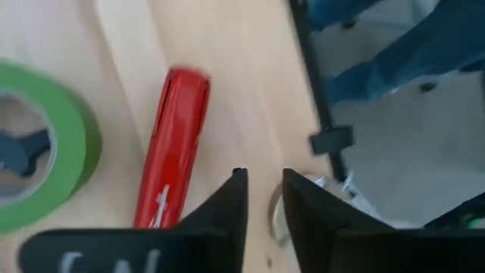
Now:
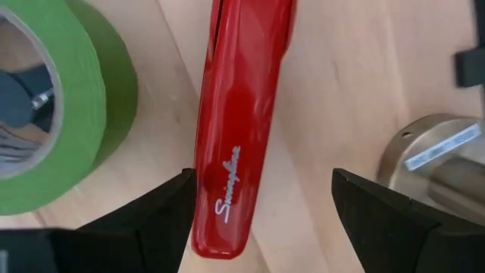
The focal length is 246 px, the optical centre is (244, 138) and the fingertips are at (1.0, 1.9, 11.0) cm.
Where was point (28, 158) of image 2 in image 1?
[20, 194]
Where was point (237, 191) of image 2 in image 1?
[165, 213]
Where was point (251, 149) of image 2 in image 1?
[177, 187]
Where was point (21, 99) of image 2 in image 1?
[20, 155]
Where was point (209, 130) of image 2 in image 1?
[150, 178]
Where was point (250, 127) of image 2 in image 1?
[176, 175]
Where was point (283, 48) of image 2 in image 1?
[198, 129]
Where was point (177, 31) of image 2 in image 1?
[135, 112]
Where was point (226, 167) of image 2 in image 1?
[159, 197]
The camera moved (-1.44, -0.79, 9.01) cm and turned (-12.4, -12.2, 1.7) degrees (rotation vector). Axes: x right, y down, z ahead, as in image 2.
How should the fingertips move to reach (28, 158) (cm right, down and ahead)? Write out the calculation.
In image 1: (20, 194)
Lens distortion: small
With the camera's turn undone = (20, 194) rotated by (12.4, 12.2, -1.7) degrees = (106, 140)
Disparity in x = 106 - 28 = 78 px
Pixels from centre = 106 - 244 = -138 px
Depth = (focal length * move right - pixels from centre * move ahead) / disparity = (246 * (-1.44) - (-138) * 9.01) / 78 = (-354.24 - (-1243.38)) / 78 = 889.14 / 78 = 11.4 cm
Right of the camera ~ -10.2 cm
Down from the camera ~ 0.9 cm
Offset = (right, down, depth) - fingertips = (-10.2, 0.9, 11.4) - (1.0, 1.9, 11.0) = (-11.2, -1.0, 0.4) cm
Between the fingers? no
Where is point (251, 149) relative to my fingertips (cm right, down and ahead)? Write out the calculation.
In image 1: (177, 187)
Lens distortion: small, but the parallax is too slight for a reliable depth
Depth by eye ~ 11.5 cm
Right of the camera = (x - centre x) * depth / focal length = (251 - 244) * 11.5 / 246 = 0.3 cm
Down from the camera = (y - centre y) * depth / focal length = (149 - 138) * 11.5 / 246 = 0.5 cm
Offset = (right, down, depth) - fingertips = (0.3, 0.5, 11.5) - (1.0, 1.9, 11.0) = (-0.7, -1.4, 0.5) cm
Between the fingers? maybe
